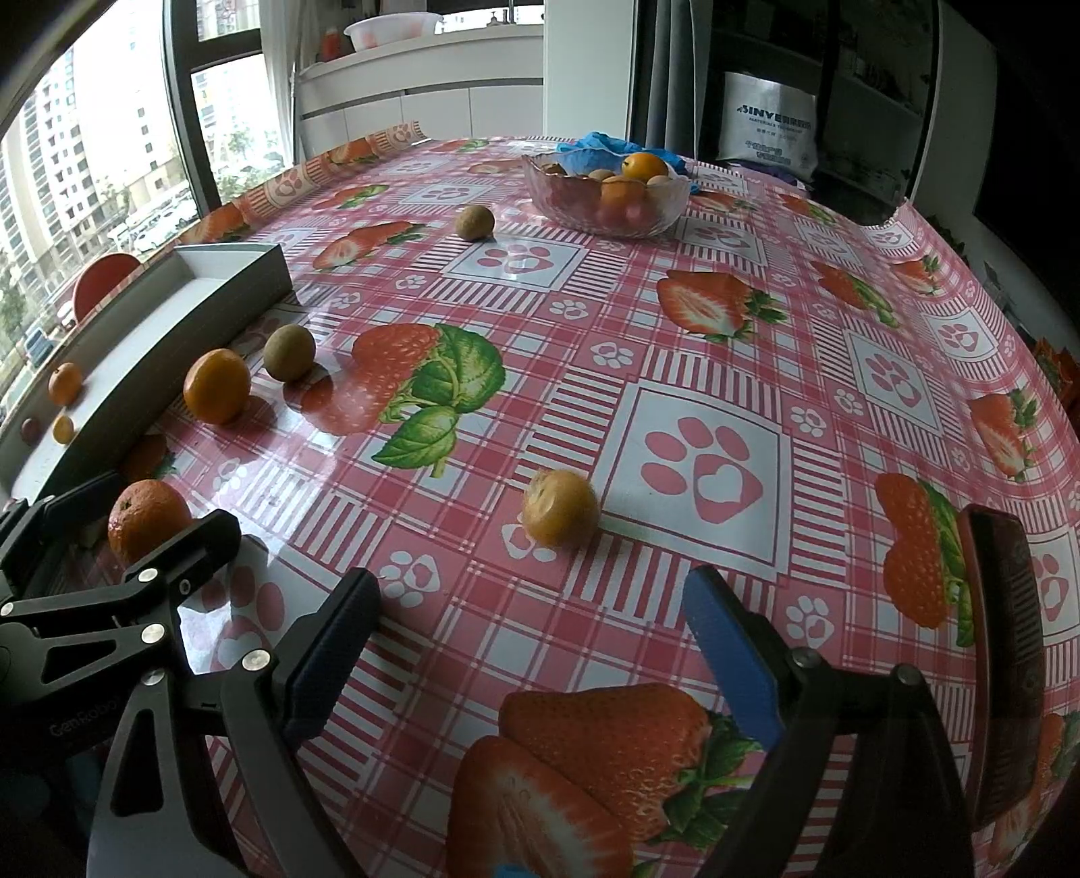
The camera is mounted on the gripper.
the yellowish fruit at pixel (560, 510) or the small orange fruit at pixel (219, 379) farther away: small orange fruit
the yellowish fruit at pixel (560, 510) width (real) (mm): 22
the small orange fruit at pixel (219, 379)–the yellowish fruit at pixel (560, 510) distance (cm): 15.8
